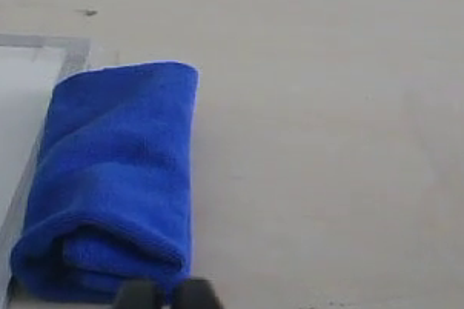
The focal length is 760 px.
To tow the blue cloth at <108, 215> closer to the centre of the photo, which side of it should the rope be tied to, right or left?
right
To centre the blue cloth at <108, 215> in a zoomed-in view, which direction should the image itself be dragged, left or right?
right
